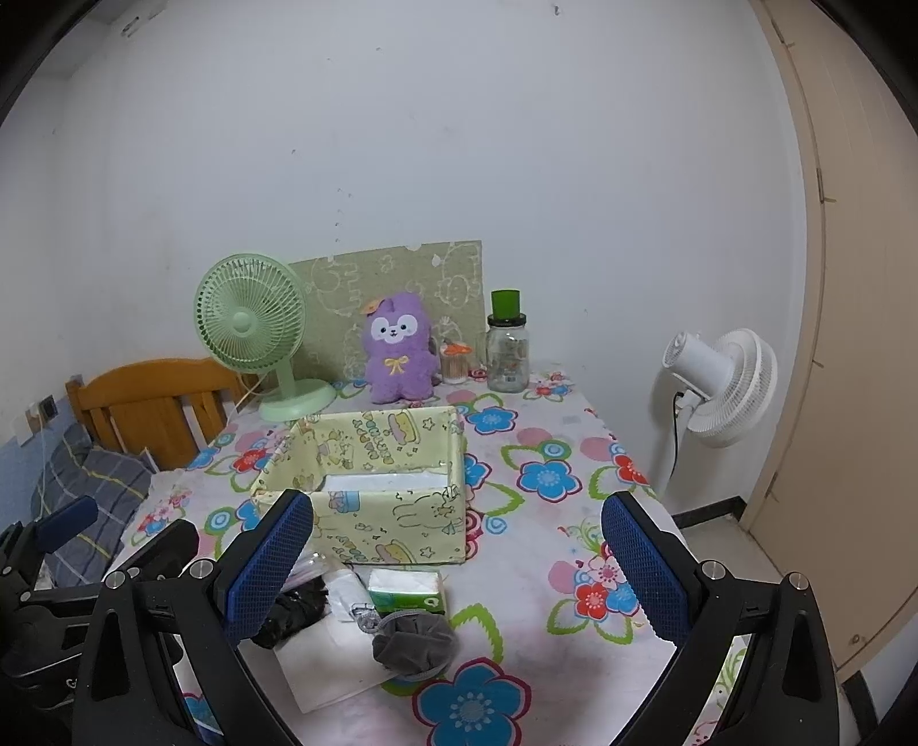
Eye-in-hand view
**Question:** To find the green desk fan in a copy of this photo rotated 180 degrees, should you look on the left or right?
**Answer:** right

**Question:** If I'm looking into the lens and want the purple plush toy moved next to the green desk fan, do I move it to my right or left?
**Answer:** right

